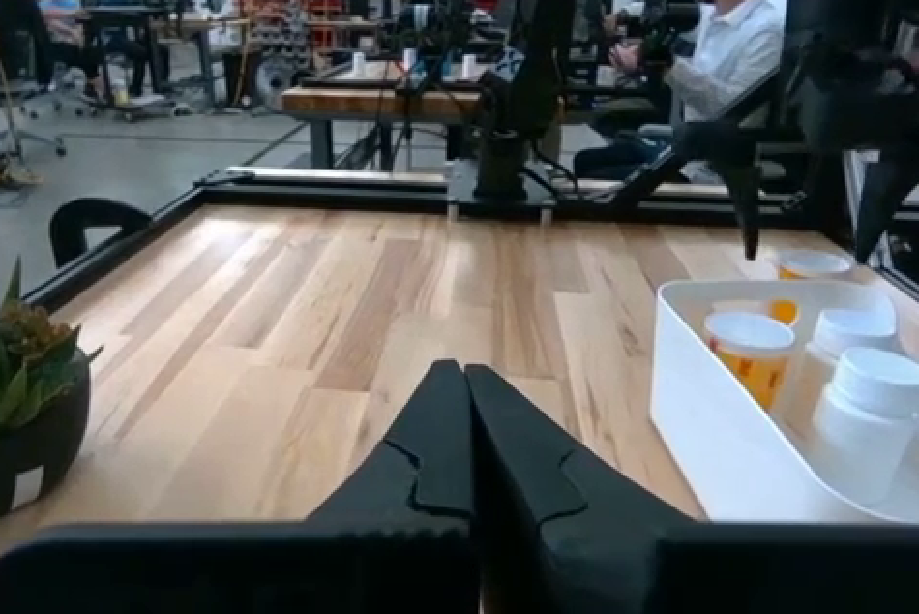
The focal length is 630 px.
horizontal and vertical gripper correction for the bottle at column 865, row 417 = right: 21 centimetres, down: 10 centimetres
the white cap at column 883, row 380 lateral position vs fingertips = right: 21 centimetres
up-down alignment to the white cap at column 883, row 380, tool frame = down: 9 centimetres
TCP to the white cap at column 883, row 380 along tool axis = 16 centimetres
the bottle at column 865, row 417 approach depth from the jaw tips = 16 centimetres
